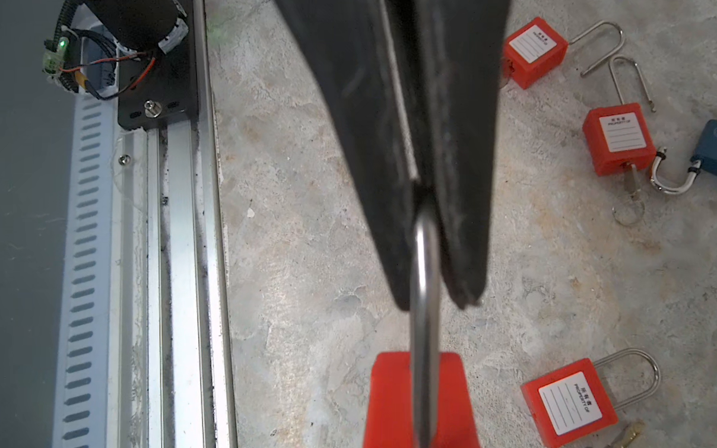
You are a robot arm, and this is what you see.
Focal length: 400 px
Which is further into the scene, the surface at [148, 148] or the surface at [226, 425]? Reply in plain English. Of the pair the surface at [148, 148] and the surface at [226, 425], the one farther out is the surface at [148, 148].
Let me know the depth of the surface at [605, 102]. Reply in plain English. From where the picture was taken, the surface at [605, 102] is about 31.8 centimetres away.
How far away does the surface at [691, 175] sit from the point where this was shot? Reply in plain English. By my estimate, the surface at [691, 175] is 27.4 centimetres from the camera.
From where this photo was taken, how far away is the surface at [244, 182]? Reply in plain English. The camera depth at the surface at [244, 182] is 36.4 centimetres.
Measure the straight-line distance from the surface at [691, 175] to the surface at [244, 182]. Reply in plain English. The Euclidean distance from the surface at [691, 175] to the surface at [244, 182] measures 35.8 centimetres.
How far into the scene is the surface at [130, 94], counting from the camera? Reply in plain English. From the viewpoint of this photo, the surface at [130, 94] is 40.8 centimetres away.
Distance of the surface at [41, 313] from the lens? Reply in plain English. By my estimate, the surface at [41, 313] is 35.0 centimetres from the camera.
